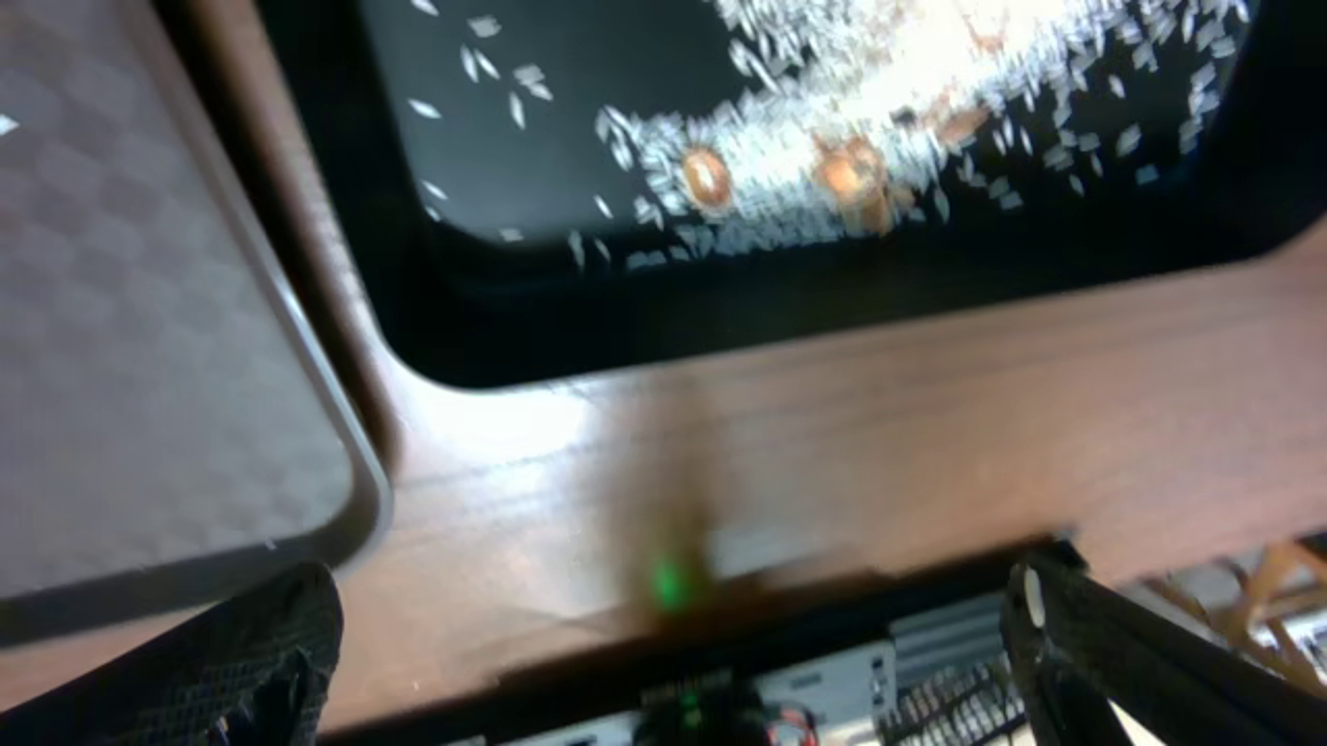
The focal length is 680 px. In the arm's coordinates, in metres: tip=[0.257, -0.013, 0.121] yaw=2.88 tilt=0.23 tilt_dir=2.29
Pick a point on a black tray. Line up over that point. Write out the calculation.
Black tray: at (509, 309)
Going straight down, the gripper lands at: (577, 258)
Error right in the picture ≈ -0.022 m
Error up in the picture ≈ -0.013 m
Picture right, in the arm's axes = (cos(yaw), sin(yaw)) = (cos(2.88), sin(2.88)) = (-0.966, 0.259)
Picture up, in the arm's axes = (-sin(yaw), cos(yaw)) = (-0.259, -0.966)
Move = error right × picture right + error up × picture up = -0.022 × (-0.966, 0.259) + (-0.013) × (-0.259, -0.966) = (0.025, 0.007) m
New position = tip + move = (0.257, -0.013) + (0.025, 0.007) = (0.282, -0.006) m
Distance to move = √(0.025² + 0.007²) = 0.026 m
Lined up to begin with (within 0.02 m)? 0.026 ≥ 0.02, so no
